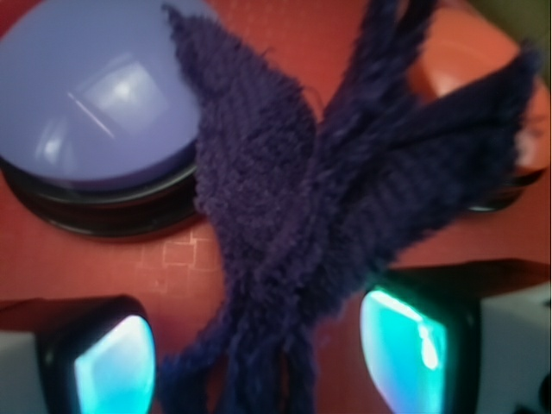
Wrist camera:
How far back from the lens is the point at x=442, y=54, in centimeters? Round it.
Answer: roughly 9 cm
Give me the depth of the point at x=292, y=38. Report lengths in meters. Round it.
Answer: roughly 0.13 m
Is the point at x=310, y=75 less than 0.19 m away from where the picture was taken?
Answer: yes
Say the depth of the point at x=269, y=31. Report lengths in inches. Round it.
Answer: roughly 5 in
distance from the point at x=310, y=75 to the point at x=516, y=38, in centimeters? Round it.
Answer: roughly 17 cm
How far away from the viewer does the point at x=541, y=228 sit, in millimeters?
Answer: roughly 122 mm
